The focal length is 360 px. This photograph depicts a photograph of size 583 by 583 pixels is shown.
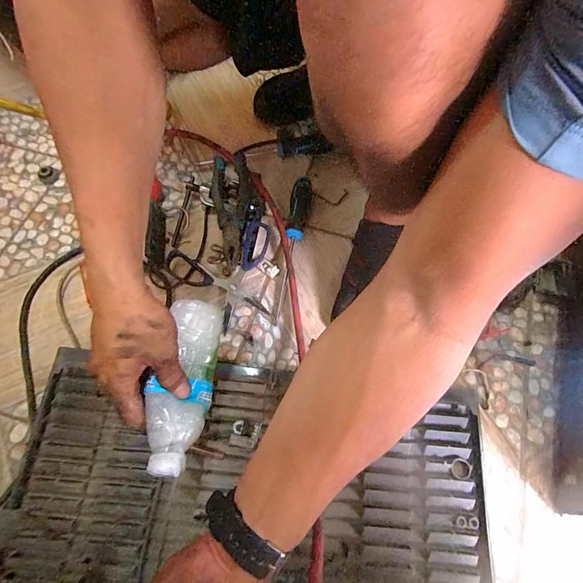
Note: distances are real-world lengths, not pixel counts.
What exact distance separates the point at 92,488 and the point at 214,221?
39.7 cm

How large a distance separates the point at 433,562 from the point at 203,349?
1.155ft

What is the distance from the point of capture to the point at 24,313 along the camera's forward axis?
0.52 m

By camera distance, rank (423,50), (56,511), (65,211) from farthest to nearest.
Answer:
(65,211), (56,511), (423,50)

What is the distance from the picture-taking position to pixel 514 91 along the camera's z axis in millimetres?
160

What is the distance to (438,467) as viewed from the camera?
42.8 centimetres

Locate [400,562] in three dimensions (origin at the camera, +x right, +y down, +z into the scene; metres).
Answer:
(0.124, 0.307, 0.390)

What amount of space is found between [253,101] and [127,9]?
0.45m

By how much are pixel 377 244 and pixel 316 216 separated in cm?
14.5

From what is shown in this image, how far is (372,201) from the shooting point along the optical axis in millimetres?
499

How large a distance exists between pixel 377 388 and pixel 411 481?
25.1cm

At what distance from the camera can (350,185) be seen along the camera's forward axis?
61.6 cm

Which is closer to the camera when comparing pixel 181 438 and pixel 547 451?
pixel 181 438

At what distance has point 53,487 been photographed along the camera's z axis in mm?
408

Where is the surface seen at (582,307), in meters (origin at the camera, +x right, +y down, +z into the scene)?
(0.400, 0.022, 0.477)

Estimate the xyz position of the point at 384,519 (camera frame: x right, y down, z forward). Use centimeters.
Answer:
(10.9, 26.7, 40.7)

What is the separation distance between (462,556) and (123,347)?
1.398ft

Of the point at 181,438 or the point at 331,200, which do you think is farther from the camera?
the point at 331,200

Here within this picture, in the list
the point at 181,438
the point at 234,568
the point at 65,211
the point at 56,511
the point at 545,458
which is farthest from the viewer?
the point at 65,211

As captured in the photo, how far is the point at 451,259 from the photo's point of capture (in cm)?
21.0

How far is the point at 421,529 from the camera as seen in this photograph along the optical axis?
1.311 feet

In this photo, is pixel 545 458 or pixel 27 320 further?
pixel 27 320

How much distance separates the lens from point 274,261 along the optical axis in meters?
0.57
